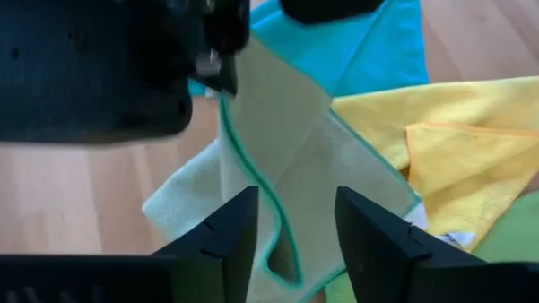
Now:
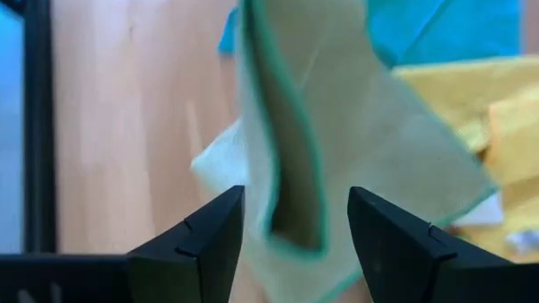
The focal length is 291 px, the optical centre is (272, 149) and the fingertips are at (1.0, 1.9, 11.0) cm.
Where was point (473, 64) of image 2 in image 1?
[390, 92]
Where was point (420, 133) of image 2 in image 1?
[356, 156]
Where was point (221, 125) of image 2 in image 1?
[171, 166]
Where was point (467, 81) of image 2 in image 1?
[387, 107]
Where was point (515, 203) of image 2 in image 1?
[435, 209]
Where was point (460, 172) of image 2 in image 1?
[392, 187]
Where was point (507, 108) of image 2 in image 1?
[420, 128]
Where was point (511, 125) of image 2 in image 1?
[425, 143]
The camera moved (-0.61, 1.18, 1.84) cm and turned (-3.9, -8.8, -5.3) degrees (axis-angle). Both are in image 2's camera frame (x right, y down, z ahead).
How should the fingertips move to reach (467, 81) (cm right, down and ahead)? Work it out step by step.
Same point in image 1: (387, 107)
Lens distortion: small, but there's too little parallax to triangulate reliably
Depth: about 26.5 cm
Right of the camera: about 18.0 cm
Down from the camera: about -6.3 cm
From the fingertips = (right, down, depth) - fingertips = (18.0, -6.3, 26.5) - (1.0, 1.9, 11.0) = (17.0, -8.2, 15.5) cm
Between the fingers? no
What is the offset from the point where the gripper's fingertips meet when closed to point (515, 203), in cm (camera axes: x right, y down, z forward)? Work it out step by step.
Same point in image 1: (435, 209)
Lens distortion: small, but there's too little parallax to triangulate reliably
Depth: about 23.4 cm
Right of the camera: about 19.8 cm
Down from the camera: about 4.4 cm
From the fingertips = (right, down, depth) - fingertips = (19.8, 4.4, 23.4) - (1.0, 1.9, 11.0) = (18.8, 2.5, 12.4) cm
Between the fingers? no
